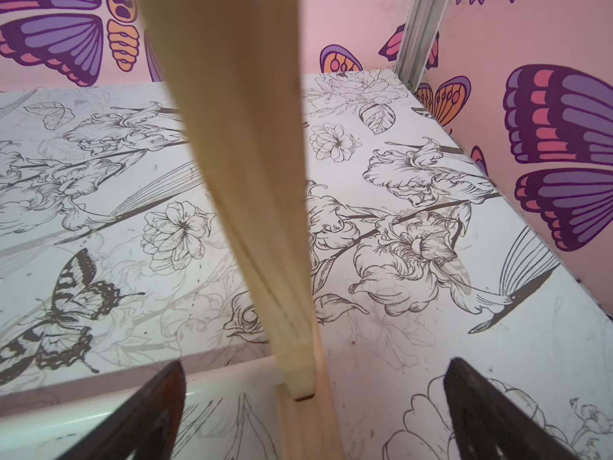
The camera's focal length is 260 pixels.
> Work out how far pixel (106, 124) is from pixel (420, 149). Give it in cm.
about 35.1 cm
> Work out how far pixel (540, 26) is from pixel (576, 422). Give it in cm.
about 31.1 cm
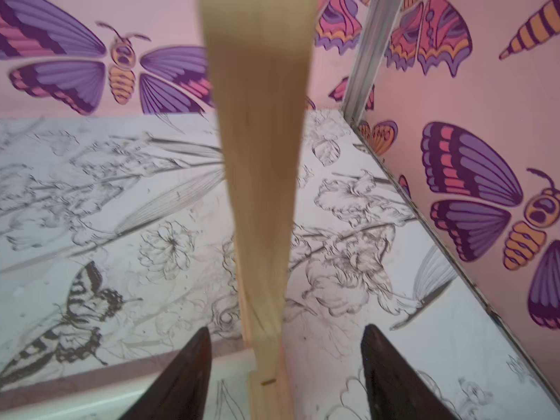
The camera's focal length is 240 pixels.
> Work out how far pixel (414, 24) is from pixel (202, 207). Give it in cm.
about 38.9 cm
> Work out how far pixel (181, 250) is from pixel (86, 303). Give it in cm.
about 8.1 cm
